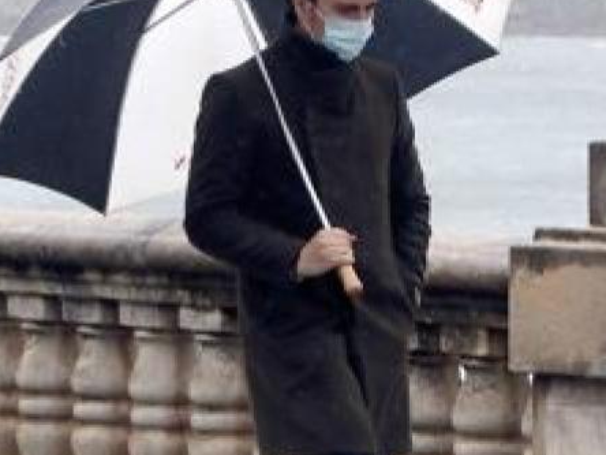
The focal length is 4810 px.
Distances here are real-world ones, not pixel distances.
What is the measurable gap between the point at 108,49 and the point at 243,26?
12.9 inches

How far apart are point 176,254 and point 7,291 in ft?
2.89

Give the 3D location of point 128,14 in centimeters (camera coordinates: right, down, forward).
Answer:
(-41, -50, 1130)

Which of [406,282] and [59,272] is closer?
[406,282]

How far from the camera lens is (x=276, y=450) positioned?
10.1m

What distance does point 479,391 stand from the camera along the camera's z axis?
11.9 m

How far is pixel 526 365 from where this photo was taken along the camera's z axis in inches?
449

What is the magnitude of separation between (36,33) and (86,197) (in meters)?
0.41

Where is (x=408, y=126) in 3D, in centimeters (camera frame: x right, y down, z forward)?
(23, -22, 1034)

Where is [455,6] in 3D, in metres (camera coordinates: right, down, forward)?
(0.37, -0.54, 11.63)

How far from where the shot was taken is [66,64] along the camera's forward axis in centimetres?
1132

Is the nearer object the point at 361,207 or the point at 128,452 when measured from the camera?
the point at 361,207

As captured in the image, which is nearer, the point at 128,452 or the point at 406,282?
the point at 406,282

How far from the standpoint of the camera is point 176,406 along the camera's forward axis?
12.9m

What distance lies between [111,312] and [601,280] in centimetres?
212

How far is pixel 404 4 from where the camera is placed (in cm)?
1161

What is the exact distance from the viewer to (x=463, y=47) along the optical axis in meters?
11.6

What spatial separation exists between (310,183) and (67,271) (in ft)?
9.59

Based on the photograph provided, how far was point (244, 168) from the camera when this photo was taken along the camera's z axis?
10.2m

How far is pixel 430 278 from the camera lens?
11.9 meters

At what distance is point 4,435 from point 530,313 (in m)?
2.51
